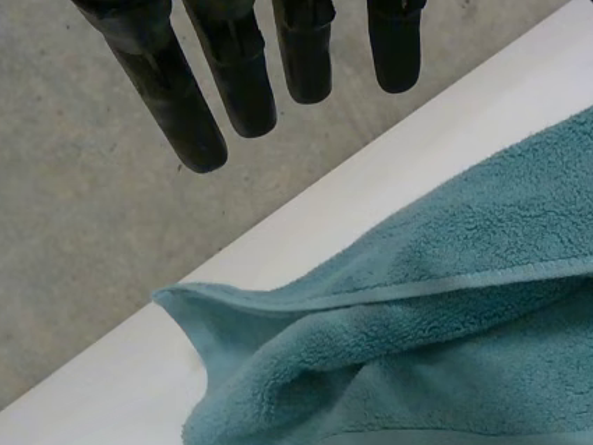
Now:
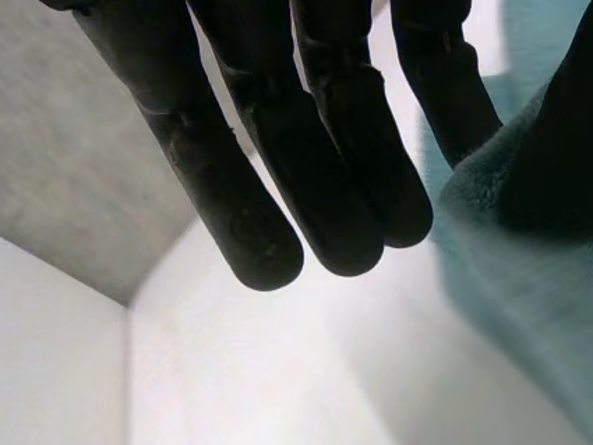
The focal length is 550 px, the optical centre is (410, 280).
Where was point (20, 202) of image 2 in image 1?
out of view
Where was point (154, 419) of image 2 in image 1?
out of view
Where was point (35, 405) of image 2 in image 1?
out of view
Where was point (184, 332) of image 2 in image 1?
out of view
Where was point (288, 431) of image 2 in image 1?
out of view
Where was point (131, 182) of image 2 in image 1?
out of view
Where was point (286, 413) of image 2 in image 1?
out of view
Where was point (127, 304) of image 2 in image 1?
out of view
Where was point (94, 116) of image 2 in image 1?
out of view
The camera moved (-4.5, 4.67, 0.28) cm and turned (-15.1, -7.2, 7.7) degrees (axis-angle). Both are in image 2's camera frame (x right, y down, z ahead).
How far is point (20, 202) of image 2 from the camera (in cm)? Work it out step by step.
Match in image 1: out of view, so can't triangulate
Estimated depth ≈ 55.4 cm
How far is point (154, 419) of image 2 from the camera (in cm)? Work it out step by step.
Match in image 1: out of view, so can't triangulate
Estimated depth ≈ 40.1 cm
